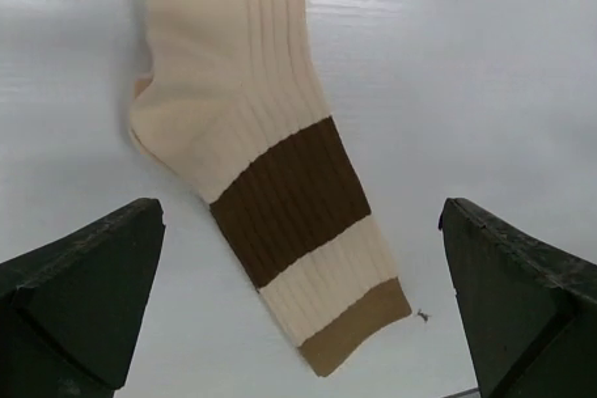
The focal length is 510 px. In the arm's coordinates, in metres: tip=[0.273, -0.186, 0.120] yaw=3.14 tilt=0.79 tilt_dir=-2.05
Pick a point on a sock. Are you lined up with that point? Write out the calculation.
Sock: pixel (229, 110)
Going straight down, the gripper lands at: (214, 142)
Gap right in the image ~ 0.008 m
Gap up in the image ~ 0.015 m
Image right, in the arm's axes = (cos(yaw), sin(yaw)) = (cos(3.14), sin(3.14)) = (-1.000, 0.002)
Image up, in the arm's axes = (-sin(yaw), cos(yaw)) = (-0.002, -1.000)
Move = gap right * image right + gap up * image up = 0.008 * (-1.000, 0.002) + 0.015 * (-0.002, -1.000) = (-0.008, -0.015) m
Goal = tip + move = (0.273, -0.186) + (-0.008, -0.015) = (0.265, -0.201) m
Distance to move = sqrt((-0.008)**2 + (-0.015)**2) = 0.017 m
Lined up (within 0.02 m)? 0.017 < 0.02, so yes
